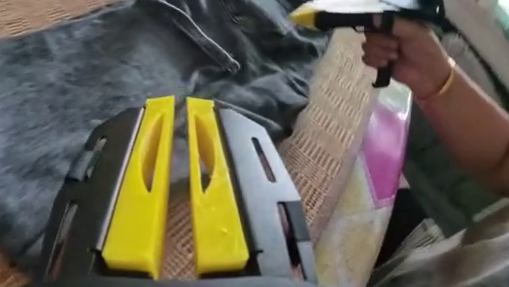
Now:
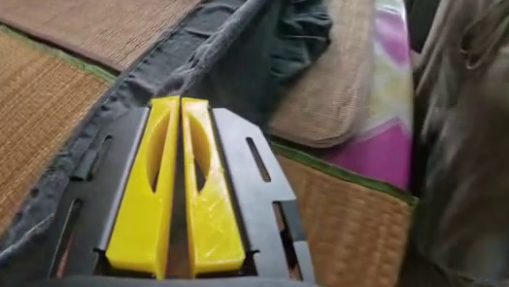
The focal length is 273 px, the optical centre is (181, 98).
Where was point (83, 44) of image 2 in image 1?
out of view
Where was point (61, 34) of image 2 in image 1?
out of view
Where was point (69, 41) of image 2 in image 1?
out of view
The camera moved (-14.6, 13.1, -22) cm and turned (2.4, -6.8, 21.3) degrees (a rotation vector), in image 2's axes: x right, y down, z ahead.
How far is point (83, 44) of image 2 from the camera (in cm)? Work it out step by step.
In image 1: out of view, so can't triangulate
Estimated depth: about 70.1 cm
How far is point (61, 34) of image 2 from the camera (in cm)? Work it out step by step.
In image 1: out of view, so can't triangulate
Estimated depth: about 75.6 cm
